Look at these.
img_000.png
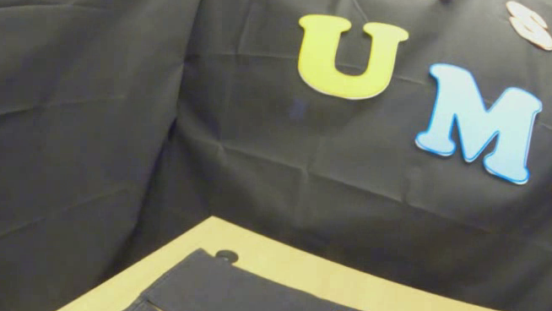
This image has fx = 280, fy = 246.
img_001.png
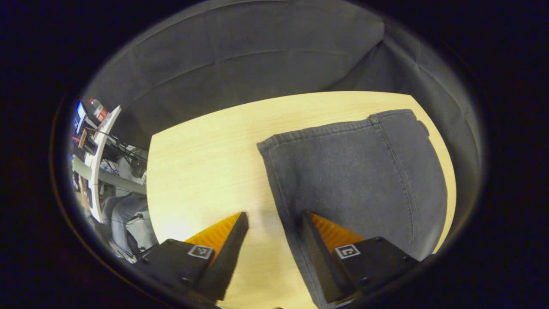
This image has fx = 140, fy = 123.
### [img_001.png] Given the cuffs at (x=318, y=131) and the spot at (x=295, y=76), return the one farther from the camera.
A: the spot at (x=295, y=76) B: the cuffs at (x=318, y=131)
A: the spot at (x=295, y=76)

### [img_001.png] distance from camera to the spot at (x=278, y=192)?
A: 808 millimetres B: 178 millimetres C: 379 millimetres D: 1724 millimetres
B: 178 millimetres

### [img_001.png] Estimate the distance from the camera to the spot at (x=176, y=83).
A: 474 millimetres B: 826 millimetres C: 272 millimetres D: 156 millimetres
A: 474 millimetres

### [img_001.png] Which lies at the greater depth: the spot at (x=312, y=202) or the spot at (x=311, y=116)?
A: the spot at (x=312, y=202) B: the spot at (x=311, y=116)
B: the spot at (x=311, y=116)

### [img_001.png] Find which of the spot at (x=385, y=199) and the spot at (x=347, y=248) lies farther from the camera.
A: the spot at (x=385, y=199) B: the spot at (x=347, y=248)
A: the spot at (x=385, y=199)

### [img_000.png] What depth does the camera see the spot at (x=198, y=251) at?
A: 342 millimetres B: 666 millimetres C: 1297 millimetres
B: 666 millimetres

